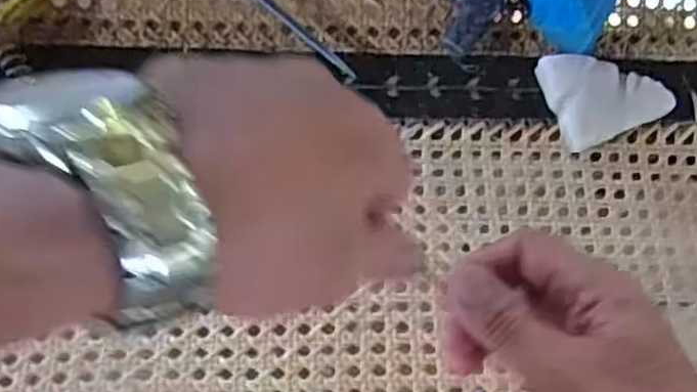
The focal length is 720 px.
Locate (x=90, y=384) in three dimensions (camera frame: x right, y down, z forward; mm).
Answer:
(-123, 94, 372)

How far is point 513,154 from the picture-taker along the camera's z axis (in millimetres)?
439

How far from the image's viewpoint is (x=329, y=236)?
22.3cm

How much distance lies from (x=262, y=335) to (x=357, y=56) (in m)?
0.18

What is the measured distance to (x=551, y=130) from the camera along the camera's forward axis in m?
0.44

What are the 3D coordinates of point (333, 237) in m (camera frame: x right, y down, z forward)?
(-0.004, 0.013, 0.224)

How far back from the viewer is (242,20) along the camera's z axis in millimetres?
458

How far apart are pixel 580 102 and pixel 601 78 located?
2.2 cm

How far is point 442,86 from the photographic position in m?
0.45

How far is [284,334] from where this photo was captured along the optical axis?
38.1 cm

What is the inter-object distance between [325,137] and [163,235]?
0.200 ft

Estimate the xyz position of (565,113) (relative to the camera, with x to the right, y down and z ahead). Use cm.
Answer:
(13.3, -5.1, 43.1)

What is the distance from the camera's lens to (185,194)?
188 mm

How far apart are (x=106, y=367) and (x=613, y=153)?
31.2 centimetres

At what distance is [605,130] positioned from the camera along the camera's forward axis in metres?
0.43

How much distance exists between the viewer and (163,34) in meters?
0.46
